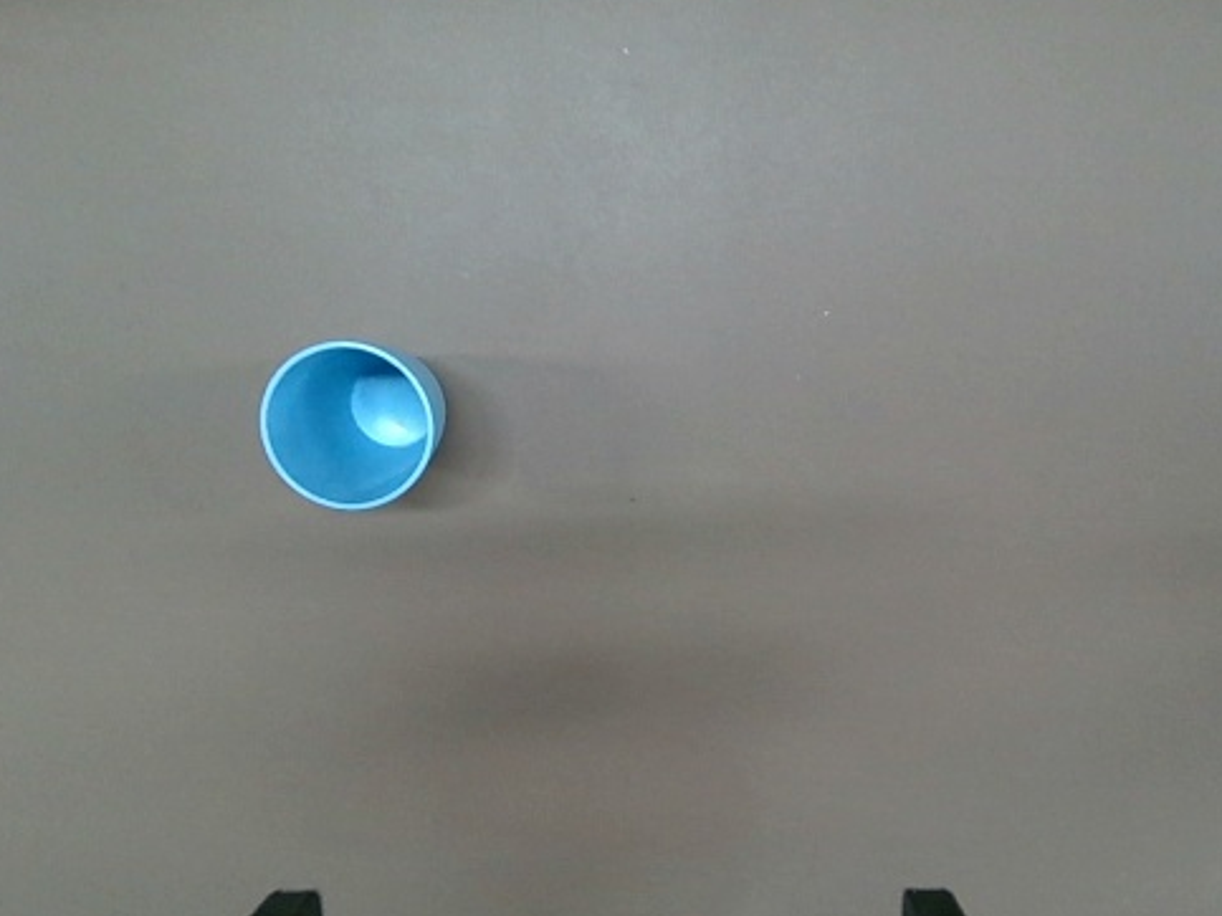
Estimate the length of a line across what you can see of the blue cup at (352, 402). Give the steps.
Physical size ≈ 8.7 cm
Edge pixels: (352, 342), (352, 509)
Apparent size = 509 - 342 = 167 px
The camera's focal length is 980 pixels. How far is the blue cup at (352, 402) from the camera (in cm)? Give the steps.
Depth = focal length × physical size / apparent size = 980 × 8.7 / 167 = 51.1 cm
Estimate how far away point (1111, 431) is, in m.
0.585
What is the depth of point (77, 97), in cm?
50.1
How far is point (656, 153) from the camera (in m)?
0.528
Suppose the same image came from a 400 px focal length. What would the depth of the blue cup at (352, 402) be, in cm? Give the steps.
Depth = focal length × physical size / apparent size = 400 × 8.7 / 167 = 20.8 cm
